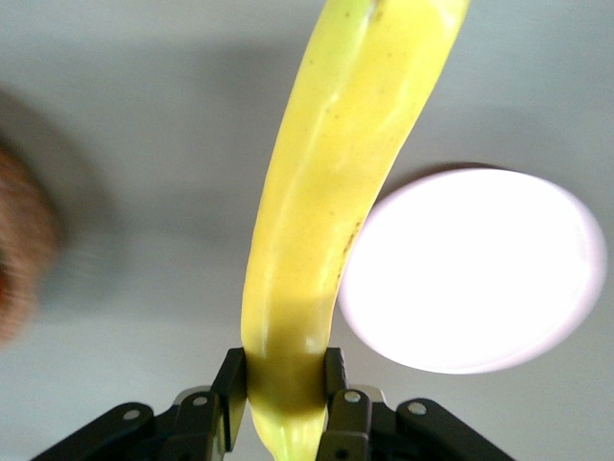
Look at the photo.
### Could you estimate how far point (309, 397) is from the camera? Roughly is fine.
around 6 in

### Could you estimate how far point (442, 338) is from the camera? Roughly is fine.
around 13 in

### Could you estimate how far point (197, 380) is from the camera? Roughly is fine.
around 16 in

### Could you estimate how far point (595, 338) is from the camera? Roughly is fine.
around 13 in

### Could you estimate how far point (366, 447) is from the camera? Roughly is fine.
around 3 in

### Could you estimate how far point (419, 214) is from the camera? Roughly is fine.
around 11 in

